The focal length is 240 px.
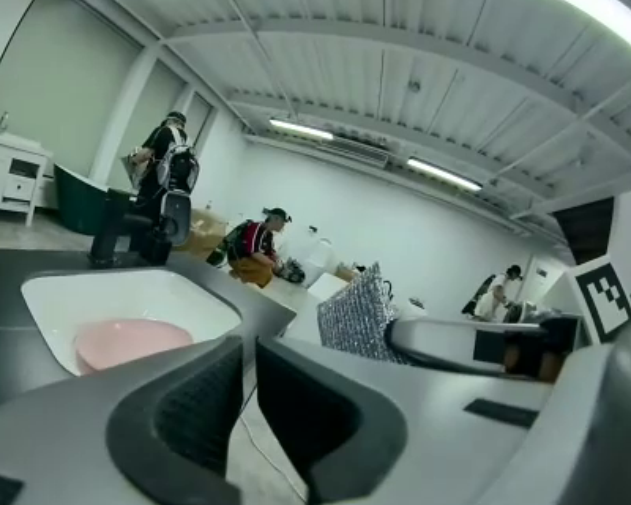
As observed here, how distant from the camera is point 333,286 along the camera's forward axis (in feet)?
7.923

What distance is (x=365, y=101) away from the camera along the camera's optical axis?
9.403ft

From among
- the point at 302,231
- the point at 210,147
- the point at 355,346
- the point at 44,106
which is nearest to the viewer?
the point at 355,346

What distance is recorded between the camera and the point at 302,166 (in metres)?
4.679

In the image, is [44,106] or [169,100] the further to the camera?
[169,100]

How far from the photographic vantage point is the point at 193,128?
11.142ft

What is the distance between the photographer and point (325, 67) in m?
2.341

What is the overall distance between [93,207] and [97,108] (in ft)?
4.363

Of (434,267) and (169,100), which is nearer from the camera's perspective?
(169,100)

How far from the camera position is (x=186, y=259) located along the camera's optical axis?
0.736m

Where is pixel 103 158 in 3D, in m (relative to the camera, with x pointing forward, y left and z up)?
(2.017, 2.556, 1.141)

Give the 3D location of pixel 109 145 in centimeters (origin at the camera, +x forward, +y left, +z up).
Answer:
(203.0, 248.6, 131.2)

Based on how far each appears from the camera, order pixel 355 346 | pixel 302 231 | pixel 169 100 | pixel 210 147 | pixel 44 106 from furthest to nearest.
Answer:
pixel 302 231, pixel 210 147, pixel 169 100, pixel 44 106, pixel 355 346

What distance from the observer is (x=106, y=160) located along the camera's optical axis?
2072 millimetres

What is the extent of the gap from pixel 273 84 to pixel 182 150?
7.561 ft

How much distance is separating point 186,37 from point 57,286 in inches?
124.08

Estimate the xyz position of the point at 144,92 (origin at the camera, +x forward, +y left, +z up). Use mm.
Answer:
(2243, 2230, 2217)

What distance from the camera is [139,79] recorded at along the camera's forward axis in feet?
6.566

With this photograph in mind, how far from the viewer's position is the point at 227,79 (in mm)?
3068

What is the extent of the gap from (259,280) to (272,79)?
9.158ft

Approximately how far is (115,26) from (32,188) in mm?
2190

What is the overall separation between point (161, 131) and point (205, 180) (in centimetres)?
288.0

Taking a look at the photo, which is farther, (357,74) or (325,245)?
(325,245)
